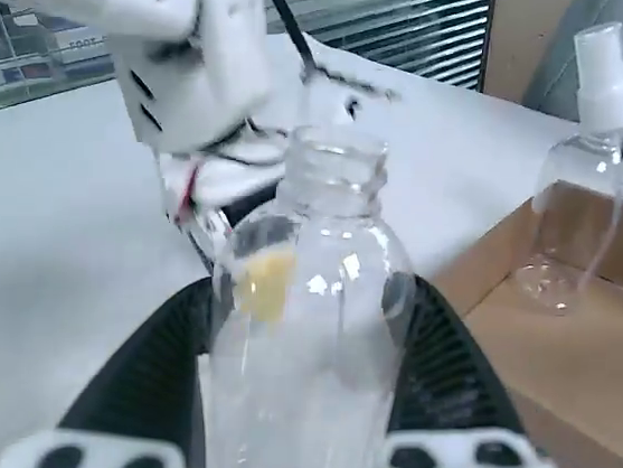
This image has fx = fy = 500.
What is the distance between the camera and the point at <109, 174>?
Approximately 19.1 inches.
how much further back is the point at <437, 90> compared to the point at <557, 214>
Approximately 15.2 inches.
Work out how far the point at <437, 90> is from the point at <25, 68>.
Approximately 20.5 inches.
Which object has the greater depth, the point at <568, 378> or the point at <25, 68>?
The point at <25, 68>.
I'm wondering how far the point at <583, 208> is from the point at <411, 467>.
Approximately 8.3 inches.
